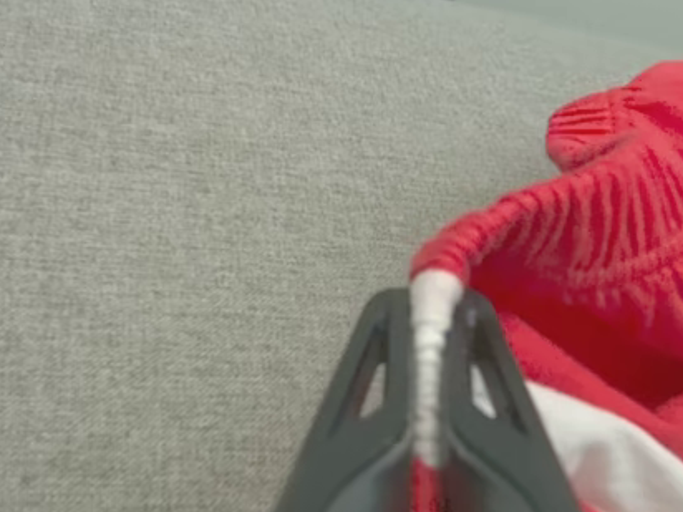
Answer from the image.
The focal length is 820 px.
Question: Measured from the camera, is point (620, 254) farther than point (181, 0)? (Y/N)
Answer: N

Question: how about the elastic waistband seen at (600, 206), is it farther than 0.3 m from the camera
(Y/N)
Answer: N

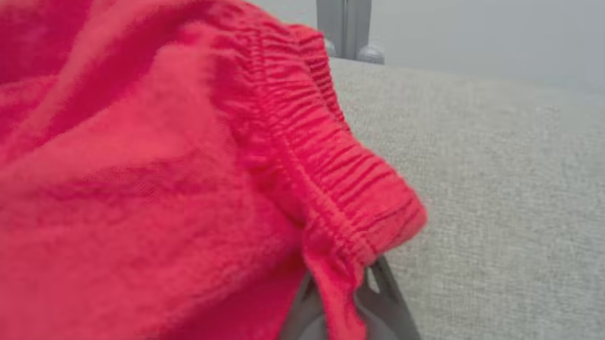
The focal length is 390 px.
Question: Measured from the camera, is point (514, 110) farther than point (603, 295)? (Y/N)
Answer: Y

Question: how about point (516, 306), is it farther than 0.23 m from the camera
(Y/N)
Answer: N

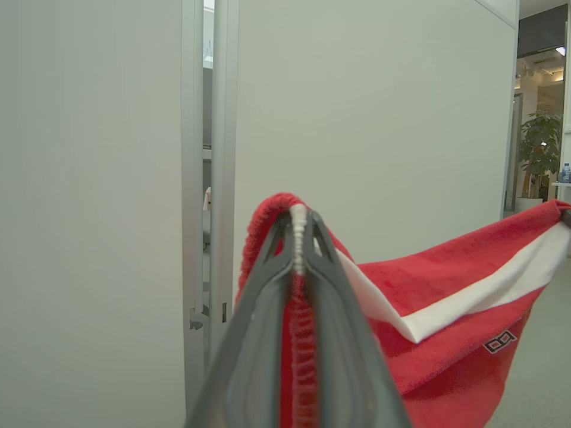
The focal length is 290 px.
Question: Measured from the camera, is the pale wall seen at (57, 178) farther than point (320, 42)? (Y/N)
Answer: N

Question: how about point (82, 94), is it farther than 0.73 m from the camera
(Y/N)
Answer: N

